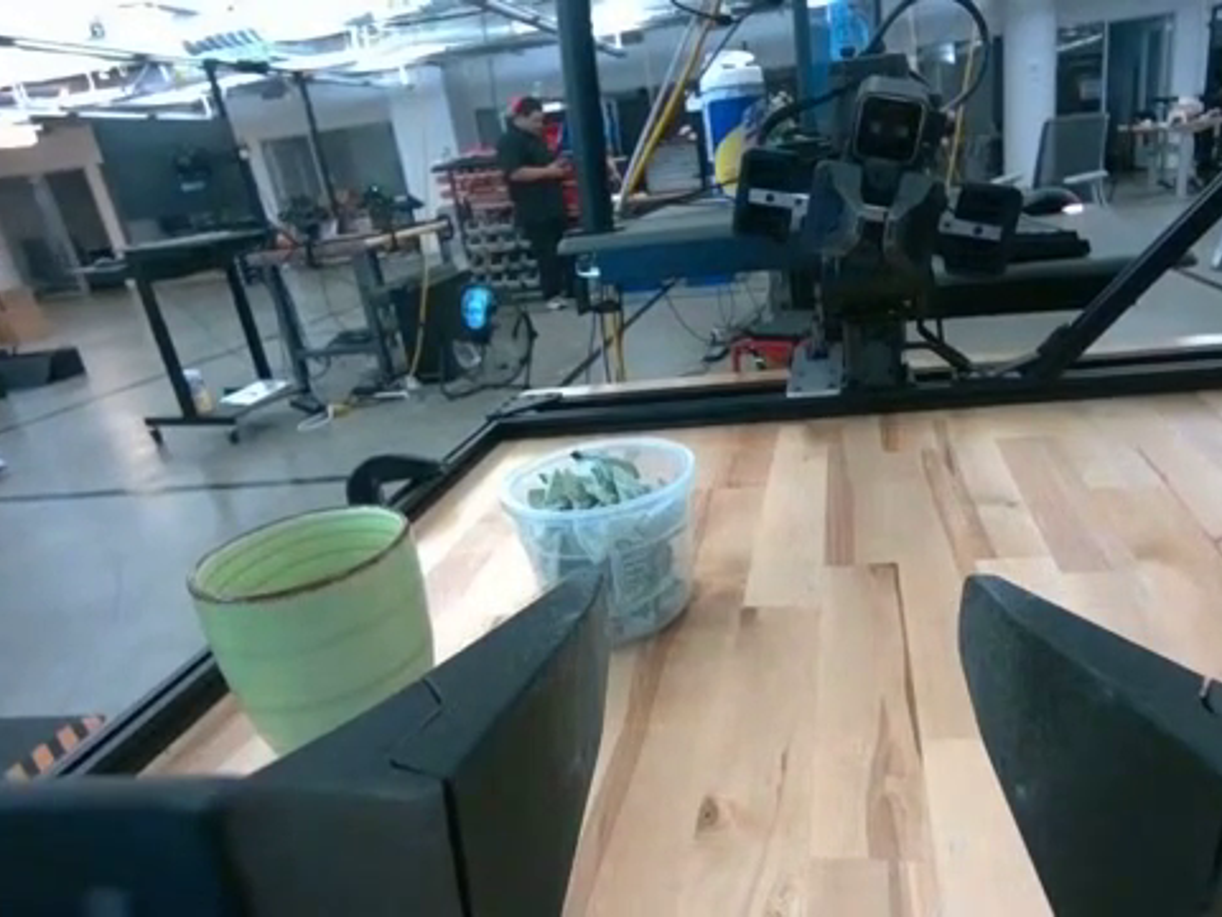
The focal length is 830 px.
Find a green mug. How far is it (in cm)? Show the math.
Position in the image: (357, 620)
Endpoints: (219, 667), (419, 566)
Size in the image = √((419 - 219)² + (667 - 566)²) = 224 px
Actual size ≈ 7.8 cm
Distance = focal length × actual size / size in the image = 830 × 7.8 / 224 = 28.9 cm
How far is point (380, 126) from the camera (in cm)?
356.3
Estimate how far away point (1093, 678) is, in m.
0.076
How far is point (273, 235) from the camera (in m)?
3.393
